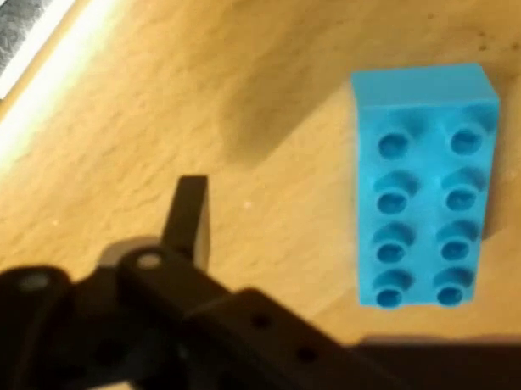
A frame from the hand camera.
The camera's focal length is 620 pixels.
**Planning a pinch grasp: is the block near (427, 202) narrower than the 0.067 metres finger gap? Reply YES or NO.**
YES

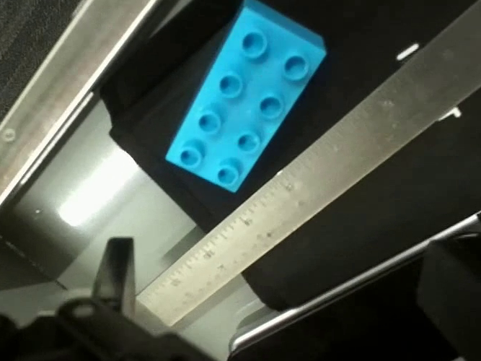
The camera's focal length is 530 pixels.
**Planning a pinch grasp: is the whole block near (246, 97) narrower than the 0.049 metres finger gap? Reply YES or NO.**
YES

